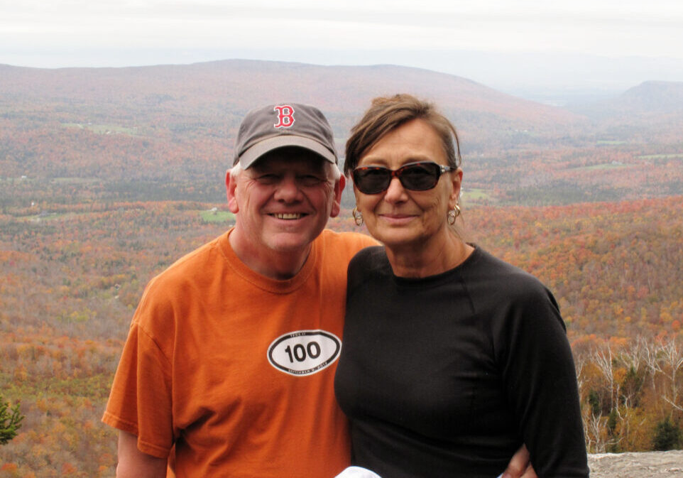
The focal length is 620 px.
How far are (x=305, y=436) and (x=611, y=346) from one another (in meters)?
50.4

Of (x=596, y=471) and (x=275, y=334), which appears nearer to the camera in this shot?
(x=275, y=334)

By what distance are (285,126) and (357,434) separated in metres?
1.49

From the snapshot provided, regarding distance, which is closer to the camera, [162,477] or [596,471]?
[162,477]

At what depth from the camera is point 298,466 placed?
2.88 m

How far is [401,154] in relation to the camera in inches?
106

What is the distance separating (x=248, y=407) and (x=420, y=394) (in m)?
0.81

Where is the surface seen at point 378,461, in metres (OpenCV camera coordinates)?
(0.16, 1.00, 2.76)

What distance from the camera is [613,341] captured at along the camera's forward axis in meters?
50.3

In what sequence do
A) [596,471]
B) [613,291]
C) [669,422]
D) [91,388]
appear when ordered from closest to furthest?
[596,471], [669,422], [91,388], [613,291]

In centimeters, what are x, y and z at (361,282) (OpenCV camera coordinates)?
(10, 22, 313)

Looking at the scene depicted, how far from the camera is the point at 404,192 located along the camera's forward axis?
269cm

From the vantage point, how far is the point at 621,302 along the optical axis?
5992 centimetres

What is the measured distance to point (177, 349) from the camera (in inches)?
111

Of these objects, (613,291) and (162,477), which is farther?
(613,291)

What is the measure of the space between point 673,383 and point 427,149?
116 ft

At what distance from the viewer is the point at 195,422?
9.59 ft

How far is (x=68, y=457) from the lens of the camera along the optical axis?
1754 inches

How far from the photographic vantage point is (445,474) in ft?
8.51

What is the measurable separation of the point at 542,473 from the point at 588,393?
32.4 metres

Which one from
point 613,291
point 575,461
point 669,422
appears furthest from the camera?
point 613,291

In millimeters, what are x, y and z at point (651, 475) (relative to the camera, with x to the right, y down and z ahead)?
(3815, 2910, 7542)

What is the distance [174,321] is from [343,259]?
979 millimetres
